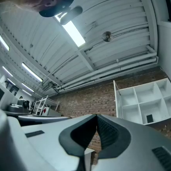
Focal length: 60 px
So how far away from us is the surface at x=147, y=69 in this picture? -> Looks like 99.2 centimetres.
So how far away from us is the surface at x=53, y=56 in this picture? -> Looks like 184.2 centimetres.
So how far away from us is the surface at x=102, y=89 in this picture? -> Looks like 163.3 centimetres.
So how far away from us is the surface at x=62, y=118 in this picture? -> Looks like 10.8 centimetres.
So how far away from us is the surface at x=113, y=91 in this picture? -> Looks like 136.0 centimetres.
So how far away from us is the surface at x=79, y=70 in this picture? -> Looks like 213.4 centimetres.
